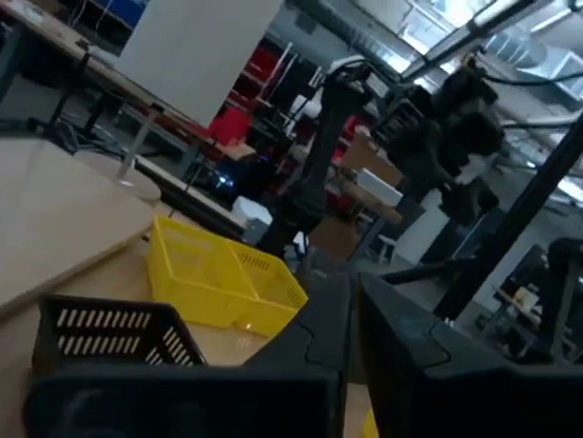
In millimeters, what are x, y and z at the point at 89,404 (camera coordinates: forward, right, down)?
(35, -17, 16)

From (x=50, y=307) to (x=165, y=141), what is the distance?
134.44 inches

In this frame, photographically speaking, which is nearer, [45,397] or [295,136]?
[45,397]

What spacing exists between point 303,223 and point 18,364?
0.503 meters

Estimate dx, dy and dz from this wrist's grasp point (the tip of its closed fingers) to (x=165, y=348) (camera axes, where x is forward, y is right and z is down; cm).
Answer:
(26.3, -13.4, 10.0)

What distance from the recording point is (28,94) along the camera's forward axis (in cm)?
310.1

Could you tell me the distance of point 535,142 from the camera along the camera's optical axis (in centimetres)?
368.8

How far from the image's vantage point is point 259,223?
0.873 meters

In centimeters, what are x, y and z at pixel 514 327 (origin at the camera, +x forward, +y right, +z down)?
(364.3, 216.8, 105.7)

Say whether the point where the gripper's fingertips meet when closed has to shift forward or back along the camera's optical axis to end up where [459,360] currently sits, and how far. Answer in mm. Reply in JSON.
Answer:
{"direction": "back", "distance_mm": 51}

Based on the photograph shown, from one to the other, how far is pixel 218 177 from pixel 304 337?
2953 mm

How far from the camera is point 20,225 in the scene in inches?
15.31

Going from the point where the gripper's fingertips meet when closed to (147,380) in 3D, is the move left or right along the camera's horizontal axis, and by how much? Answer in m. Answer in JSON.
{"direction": "left", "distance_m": 0.030}

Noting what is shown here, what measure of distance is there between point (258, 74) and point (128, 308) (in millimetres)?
3628

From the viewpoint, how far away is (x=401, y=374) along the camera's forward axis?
2.63 inches

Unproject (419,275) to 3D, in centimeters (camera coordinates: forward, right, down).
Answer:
(75.2, 25.2, 11.0)

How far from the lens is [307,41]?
4221mm

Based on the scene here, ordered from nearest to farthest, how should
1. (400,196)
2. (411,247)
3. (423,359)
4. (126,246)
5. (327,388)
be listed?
(327,388) < (423,359) < (126,246) < (400,196) < (411,247)

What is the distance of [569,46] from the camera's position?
10.001 ft

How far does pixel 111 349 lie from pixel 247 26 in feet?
1.571

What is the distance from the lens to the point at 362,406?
0.552m

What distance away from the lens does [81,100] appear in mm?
3432

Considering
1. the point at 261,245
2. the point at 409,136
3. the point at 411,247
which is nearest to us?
the point at 409,136

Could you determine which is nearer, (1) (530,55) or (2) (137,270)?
(2) (137,270)

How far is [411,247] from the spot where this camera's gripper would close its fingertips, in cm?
376.3

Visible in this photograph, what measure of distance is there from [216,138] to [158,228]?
168.1 centimetres
